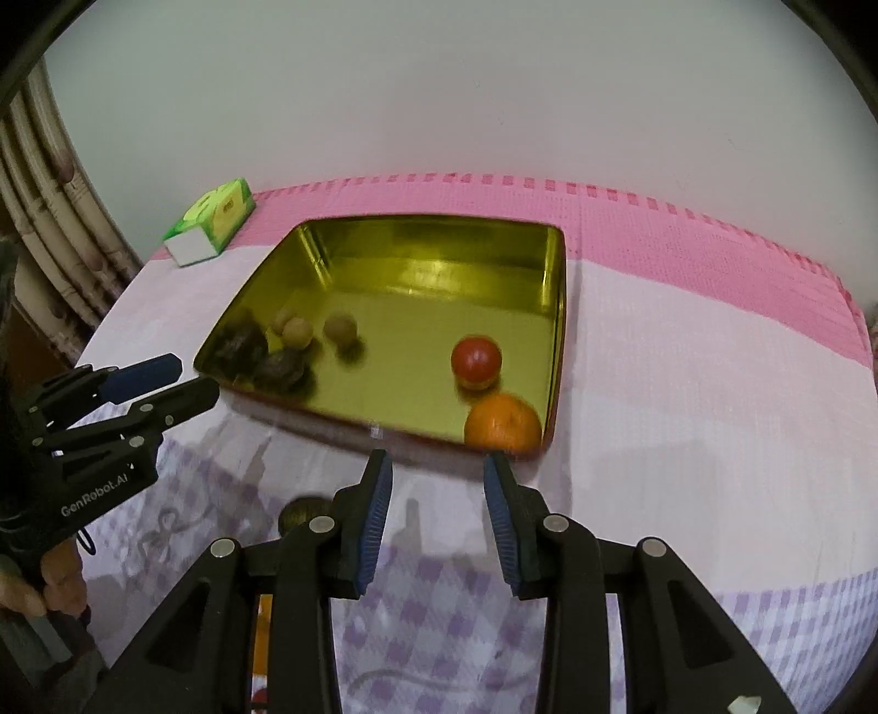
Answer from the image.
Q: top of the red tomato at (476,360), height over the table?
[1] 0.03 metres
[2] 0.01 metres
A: 1
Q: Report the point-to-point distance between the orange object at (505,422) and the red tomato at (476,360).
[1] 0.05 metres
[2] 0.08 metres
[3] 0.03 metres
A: 1
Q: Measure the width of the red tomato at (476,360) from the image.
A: 0.03 metres
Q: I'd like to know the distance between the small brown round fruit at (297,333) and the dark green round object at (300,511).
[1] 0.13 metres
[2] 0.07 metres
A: 1
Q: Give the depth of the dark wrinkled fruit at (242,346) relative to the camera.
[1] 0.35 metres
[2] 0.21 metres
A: 2
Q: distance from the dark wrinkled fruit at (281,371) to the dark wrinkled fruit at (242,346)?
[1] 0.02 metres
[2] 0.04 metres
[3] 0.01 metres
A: 2
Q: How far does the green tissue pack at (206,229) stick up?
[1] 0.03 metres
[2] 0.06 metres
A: 2
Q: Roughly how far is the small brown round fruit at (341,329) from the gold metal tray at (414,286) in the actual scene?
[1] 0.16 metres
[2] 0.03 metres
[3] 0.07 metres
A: 3
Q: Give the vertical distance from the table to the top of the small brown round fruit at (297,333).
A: 0.02 metres
